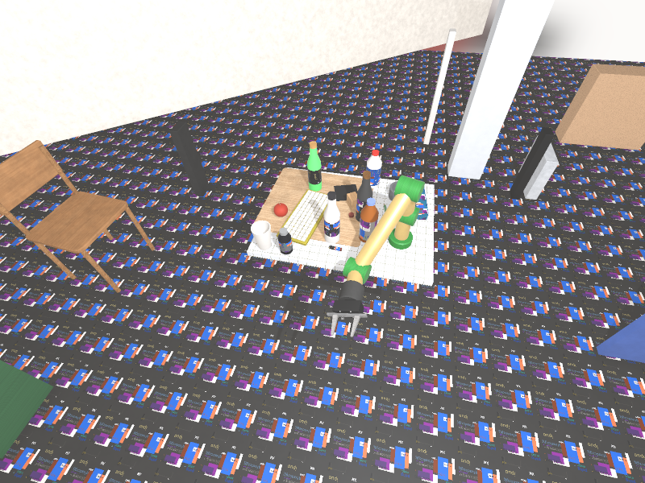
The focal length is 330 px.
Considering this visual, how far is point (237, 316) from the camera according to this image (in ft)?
6.87

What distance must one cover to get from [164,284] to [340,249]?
1543mm

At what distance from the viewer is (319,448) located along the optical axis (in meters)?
1.62

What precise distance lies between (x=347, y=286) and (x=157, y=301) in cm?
165.4

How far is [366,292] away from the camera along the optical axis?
7.171ft

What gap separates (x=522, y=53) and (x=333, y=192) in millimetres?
1903

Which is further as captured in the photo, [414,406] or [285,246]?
[414,406]

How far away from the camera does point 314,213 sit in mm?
1393

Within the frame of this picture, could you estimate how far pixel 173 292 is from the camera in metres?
2.23

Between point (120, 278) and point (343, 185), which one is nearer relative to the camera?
point (343, 185)

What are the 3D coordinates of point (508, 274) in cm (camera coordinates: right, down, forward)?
(125.7, 22.6, 224.7)

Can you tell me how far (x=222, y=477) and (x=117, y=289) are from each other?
1.36 m

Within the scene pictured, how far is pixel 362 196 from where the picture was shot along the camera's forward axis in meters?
1.27

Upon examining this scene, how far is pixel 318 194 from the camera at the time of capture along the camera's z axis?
1.47 metres

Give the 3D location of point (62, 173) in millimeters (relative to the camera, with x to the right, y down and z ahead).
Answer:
(-1629, -427, 2083)

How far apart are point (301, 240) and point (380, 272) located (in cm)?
32.5

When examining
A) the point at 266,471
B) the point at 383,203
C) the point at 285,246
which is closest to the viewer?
the point at 285,246

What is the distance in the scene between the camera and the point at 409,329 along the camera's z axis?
2.01 m

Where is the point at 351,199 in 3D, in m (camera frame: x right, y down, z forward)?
(0.120, -0.178, 1.395)

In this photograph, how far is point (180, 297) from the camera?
219.9 centimetres

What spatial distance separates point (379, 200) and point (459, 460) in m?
1.28

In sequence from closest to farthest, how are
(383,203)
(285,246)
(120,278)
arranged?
(285,246) → (383,203) → (120,278)
